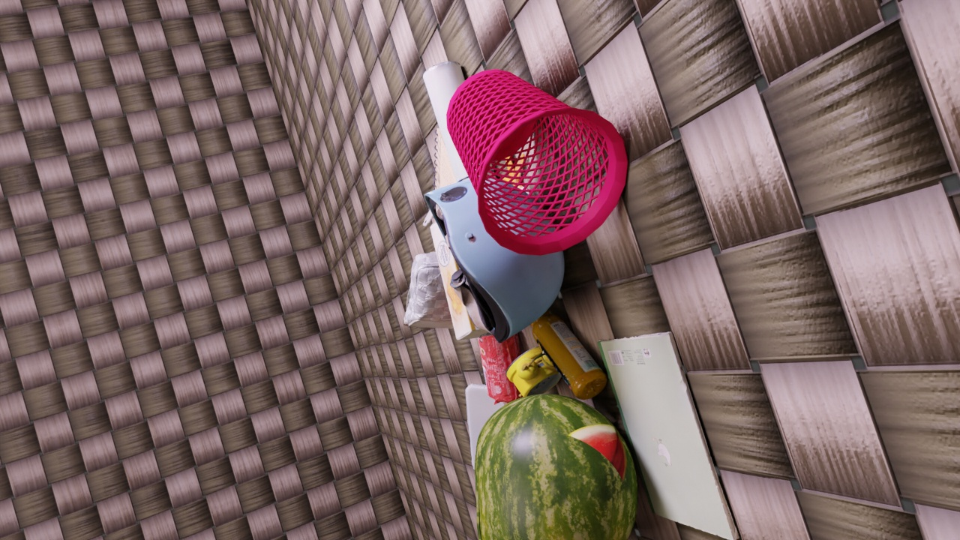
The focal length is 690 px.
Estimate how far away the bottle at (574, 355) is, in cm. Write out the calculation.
Opposite edges: (539, 318), (598, 395)
Real size across the view ~ 14.5 cm
Apparent size = sqrt((598 - 539)**2 + (395 - 318)**2) = 97 px
Depth = focal length * real size / apparent size = 690 * 14.5 / 97 = 103.1 cm
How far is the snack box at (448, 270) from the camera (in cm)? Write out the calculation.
Opposite edges: (432, 220), (482, 336)
Real size across the view ~ 21.4 cm
Apparent size = sqrt((482 - 432)**2 + (336 - 220)**2) = 126 px
Depth = focal length * real size / apparent size = 690 * 21.4 / 126 = 117.2 cm
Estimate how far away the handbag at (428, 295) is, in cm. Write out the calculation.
Opposite edges: (426, 253), (428, 328)
Real size across the view ~ 14.2 cm
Apparent size = sqrt((428 - 426)**2 + (328 - 253)**2) = 75 px
Depth = focal length * real size / apparent size = 690 * 14.2 / 75 = 130.6 cm
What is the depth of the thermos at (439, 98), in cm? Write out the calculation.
Opposite edges: (432, 65), (465, 177)
Real size across the view ~ 19.3 cm
Apparent size = sqrt((465 - 432)**2 + (177 - 65)**2) = 117 px
Depth = focal length * real size / apparent size = 690 * 19.3 / 117 = 113.8 cm
